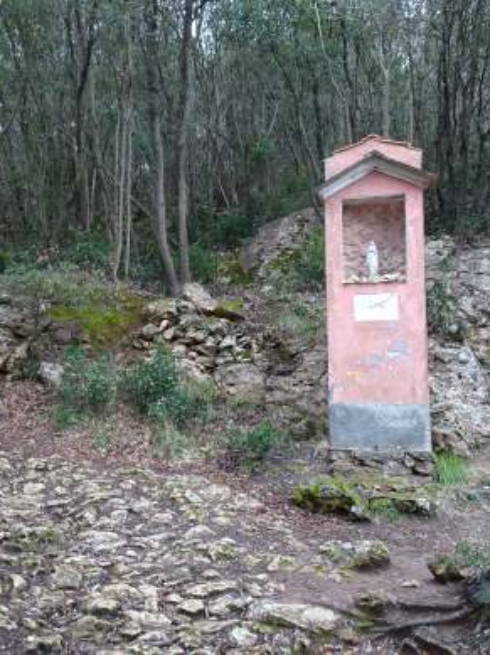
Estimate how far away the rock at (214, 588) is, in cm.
485.9
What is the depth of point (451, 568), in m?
5.191
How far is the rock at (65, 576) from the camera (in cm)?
492.2
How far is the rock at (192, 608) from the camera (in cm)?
460.2
